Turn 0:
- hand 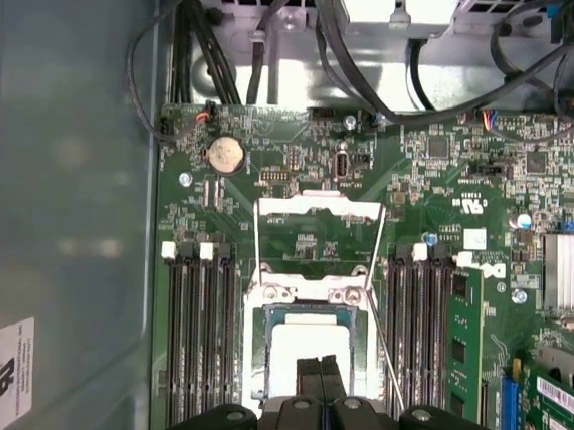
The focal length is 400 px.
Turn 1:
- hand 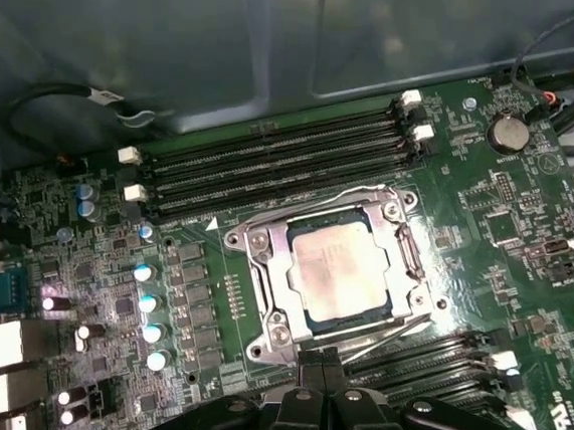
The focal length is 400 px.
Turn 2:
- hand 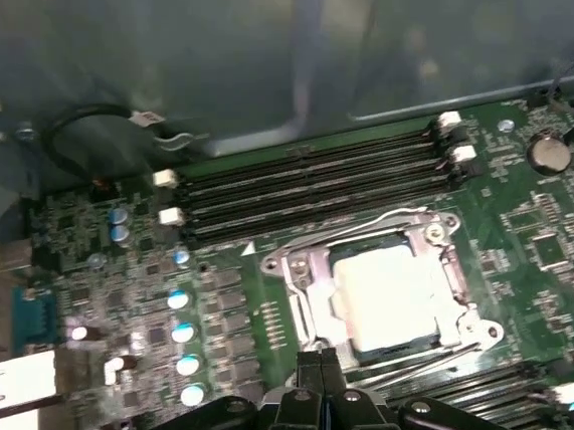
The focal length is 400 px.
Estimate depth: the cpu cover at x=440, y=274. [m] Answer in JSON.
{"estimate_m": 0.188}
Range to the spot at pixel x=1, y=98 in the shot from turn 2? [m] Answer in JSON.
{"estimate_m": 0.142}
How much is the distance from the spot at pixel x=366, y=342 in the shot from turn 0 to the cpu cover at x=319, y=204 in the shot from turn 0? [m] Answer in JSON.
{"estimate_m": 0.083}
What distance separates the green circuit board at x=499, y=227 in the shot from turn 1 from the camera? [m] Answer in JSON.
{"estimate_m": 0.208}
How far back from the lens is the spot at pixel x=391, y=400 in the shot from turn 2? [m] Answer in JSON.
{"estimate_m": 0.174}
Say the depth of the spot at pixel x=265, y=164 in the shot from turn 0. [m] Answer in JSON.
{"estimate_m": 0.232}
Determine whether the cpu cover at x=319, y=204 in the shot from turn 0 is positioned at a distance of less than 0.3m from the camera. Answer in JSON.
{"estimate": true}
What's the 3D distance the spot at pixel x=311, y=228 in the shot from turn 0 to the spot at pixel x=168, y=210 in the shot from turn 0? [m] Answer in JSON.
{"estimate_m": 0.083}
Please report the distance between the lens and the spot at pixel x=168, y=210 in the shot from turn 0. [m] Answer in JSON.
{"estimate_m": 0.233}
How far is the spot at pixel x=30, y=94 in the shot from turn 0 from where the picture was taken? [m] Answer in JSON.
{"estimate_m": 0.122}
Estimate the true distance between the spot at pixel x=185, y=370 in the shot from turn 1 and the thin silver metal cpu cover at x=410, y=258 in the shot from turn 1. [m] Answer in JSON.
{"estimate_m": 0.121}
